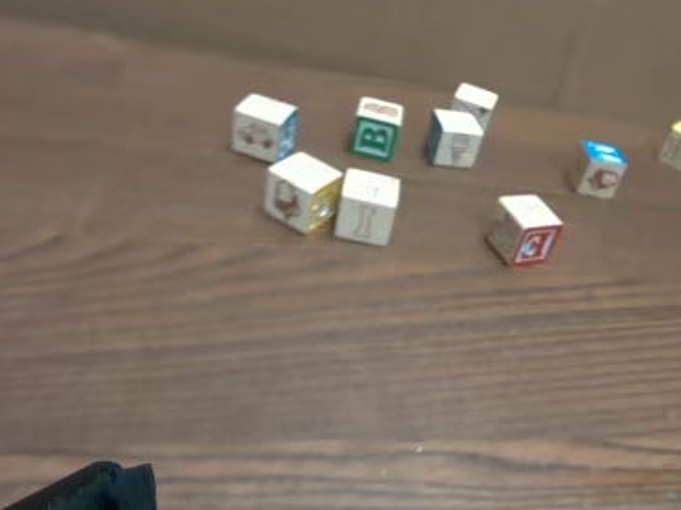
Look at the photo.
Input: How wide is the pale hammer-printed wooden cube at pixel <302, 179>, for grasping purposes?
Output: 1.6 inches
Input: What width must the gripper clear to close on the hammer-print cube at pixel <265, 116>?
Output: 1.5 inches
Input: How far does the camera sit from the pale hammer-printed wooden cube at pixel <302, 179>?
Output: 12.9 inches
